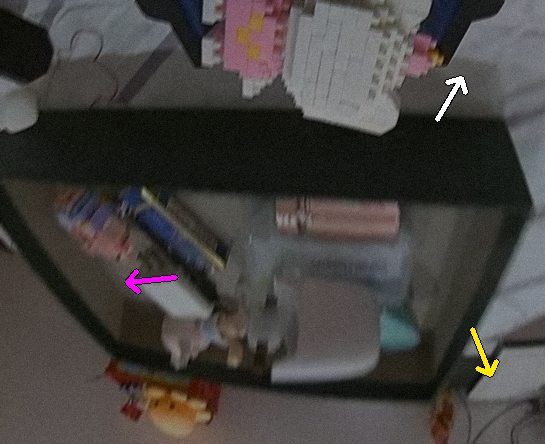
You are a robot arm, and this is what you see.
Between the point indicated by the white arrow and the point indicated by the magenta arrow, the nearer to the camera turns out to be the point indicated by the white arrow.
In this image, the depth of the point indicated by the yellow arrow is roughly 41 inches.
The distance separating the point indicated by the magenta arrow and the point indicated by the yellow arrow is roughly 42 inches.
